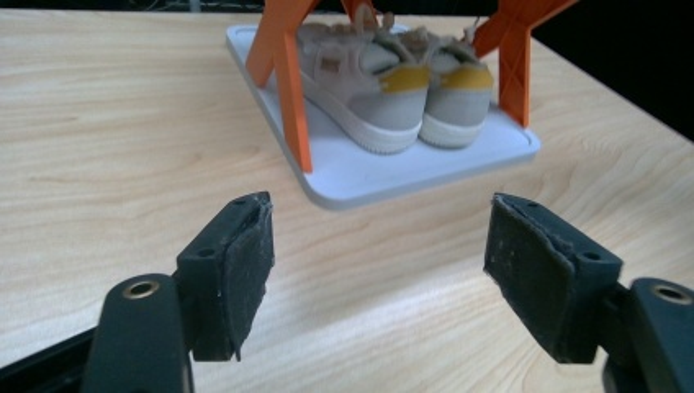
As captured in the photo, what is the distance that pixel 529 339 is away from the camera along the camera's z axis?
0.212 m

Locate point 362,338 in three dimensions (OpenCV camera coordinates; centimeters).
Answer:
(0.8, 7.7, 19.4)

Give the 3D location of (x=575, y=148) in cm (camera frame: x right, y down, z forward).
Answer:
(24.1, -5.1, 37.3)

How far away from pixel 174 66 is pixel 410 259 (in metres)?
0.274

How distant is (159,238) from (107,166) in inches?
2.82

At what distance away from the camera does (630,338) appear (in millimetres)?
60

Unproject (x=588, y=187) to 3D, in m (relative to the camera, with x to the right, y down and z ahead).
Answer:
(0.226, -0.009, 0.330)

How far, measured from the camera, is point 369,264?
0.226m

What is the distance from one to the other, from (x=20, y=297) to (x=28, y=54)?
0.233m

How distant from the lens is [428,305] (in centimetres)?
21.5

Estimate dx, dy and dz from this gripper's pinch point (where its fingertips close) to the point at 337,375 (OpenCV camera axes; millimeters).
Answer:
(-14, 83, 64)

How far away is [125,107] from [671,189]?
1.689ft

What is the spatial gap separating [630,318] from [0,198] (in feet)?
0.942

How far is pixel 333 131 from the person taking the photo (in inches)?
11.66

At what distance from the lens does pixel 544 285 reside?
7.5cm

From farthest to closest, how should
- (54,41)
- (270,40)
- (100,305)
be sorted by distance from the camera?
(54,41), (270,40), (100,305)

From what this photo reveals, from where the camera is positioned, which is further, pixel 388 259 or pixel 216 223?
pixel 388 259

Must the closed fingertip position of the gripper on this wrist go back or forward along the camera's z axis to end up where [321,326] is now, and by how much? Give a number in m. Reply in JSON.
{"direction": "forward", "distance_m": 0.079}

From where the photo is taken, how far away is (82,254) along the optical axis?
192 millimetres

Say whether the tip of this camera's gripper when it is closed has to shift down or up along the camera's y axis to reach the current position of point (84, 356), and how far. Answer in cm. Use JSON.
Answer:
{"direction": "down", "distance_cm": 1.9}

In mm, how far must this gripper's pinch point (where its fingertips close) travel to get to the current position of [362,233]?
129

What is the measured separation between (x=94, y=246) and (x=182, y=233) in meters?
0.045

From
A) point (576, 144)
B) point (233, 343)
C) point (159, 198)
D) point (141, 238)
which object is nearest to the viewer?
point (233, 343)

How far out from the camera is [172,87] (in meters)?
0.305

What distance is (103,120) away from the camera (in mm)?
262

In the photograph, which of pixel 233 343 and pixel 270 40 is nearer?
pixel 233 343

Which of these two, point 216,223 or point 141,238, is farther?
point 141,238
